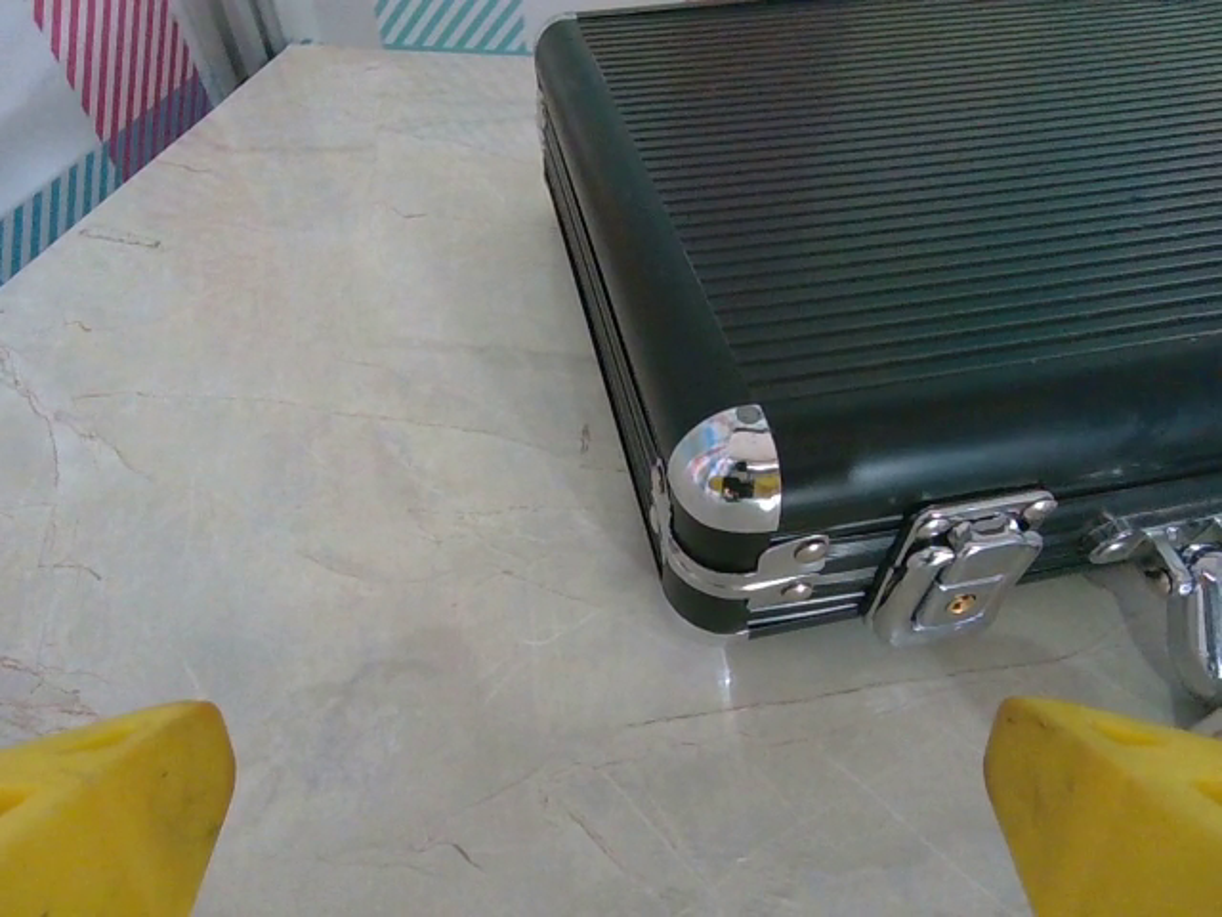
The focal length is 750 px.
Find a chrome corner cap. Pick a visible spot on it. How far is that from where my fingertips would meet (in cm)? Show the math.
Where the fingertips would meet: at (606, 745), depth ≈ 9.3 cm
Chrome corner cap: at (722, 469), depth ≈ 12.2 cm
Forward = object depth - fingertip depth = 12.2 - 9.3 = 2.9 cm
Right of the fingertips ≈ 1.9 cm
Down from the fingertips ≈ -3.4 cm
Straight-line distance = sqrt(forward^2 + right^2 + down^2) = sqrt(2.9^2 + 1.9^2 + (-3.4)^2) = 4.9 cm
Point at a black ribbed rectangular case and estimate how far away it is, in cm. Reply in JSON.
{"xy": [898, 247], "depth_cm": 15.3}
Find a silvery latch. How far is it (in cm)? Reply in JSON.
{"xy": [965, 553], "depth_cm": 13.2}
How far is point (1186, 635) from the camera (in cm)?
14.8
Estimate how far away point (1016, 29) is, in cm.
22.4
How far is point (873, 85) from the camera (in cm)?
20.2
